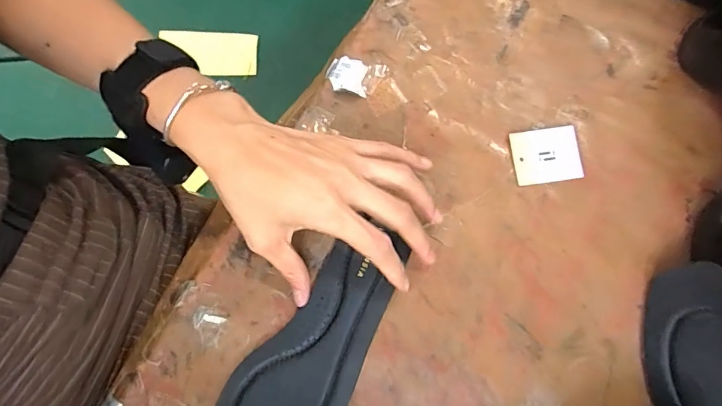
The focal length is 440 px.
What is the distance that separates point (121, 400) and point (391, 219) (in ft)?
0.725

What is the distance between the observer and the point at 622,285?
0.314 metres

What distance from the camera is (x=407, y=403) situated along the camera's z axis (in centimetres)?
30.3

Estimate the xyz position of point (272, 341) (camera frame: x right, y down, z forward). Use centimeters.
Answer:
(-6.3, 9.8, 30.8)

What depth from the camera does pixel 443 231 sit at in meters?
0.324

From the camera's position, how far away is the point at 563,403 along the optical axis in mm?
301

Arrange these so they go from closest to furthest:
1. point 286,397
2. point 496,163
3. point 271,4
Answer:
point 286,397 < point 496,163 < point 271,4

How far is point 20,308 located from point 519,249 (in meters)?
0.335

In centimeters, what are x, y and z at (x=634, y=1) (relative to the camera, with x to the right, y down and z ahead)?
(22.2, -16.3, 35.4)

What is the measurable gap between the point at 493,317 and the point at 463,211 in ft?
0.256

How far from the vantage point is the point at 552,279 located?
31.4 cm

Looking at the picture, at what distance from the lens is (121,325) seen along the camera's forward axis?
349 millimetres

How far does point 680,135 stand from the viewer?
331mm

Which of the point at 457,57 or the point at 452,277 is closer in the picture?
the point at 452,277

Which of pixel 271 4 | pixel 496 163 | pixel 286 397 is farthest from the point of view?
pixel 271 4

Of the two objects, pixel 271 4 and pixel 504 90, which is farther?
pixel 271 4

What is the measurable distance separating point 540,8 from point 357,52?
153mm

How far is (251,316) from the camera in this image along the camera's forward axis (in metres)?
0.313

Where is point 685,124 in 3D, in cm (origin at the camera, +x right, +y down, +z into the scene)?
(24.7, -6.0, 33.3)

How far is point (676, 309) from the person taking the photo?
29.4 cm

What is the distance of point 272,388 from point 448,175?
197 mm

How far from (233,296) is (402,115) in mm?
184
